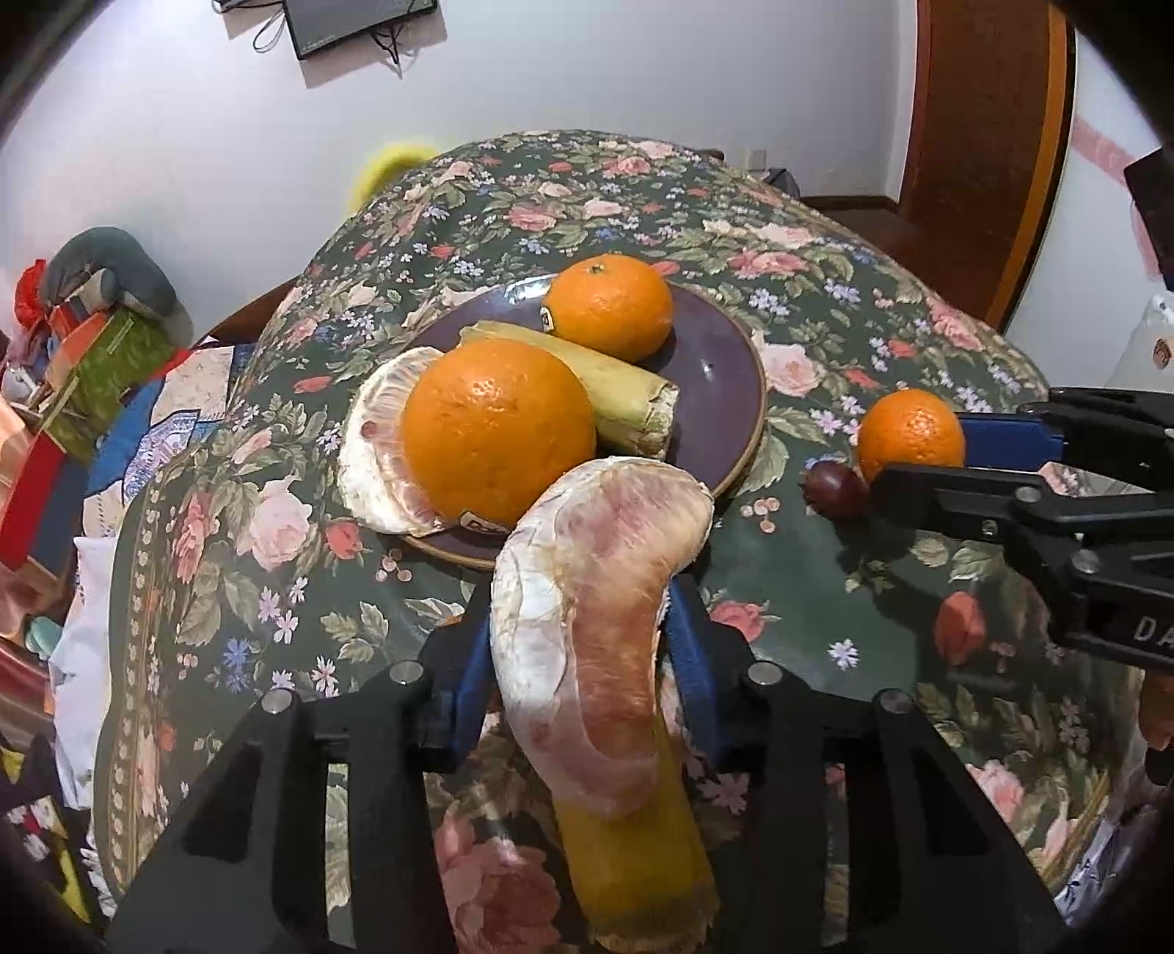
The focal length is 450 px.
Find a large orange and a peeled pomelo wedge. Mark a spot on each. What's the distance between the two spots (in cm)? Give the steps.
Large orange: pixel (499, 419), depth ≈ 12.7 cm
Peeled pomelo wedge: pixel (376, 488), depth ≈ 15.6 cm
Difference across the image ≈ 5.8 cm
Depth difference = 15.6 - 12.7 = 2.9 cm
Straight-line distance = √(difference across the image² + depth difference²) = √(5.8² + 2.9²) = 6.5 cm
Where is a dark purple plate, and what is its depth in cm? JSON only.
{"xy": [706, 356], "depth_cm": 21.3}
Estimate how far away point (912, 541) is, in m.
0.14
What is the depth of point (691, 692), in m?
0.08
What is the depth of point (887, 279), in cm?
27.0
